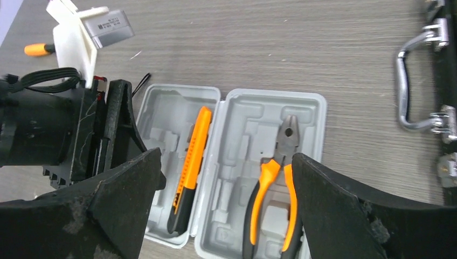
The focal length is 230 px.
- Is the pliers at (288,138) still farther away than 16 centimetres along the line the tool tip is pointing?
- No
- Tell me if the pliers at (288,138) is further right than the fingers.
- Yes
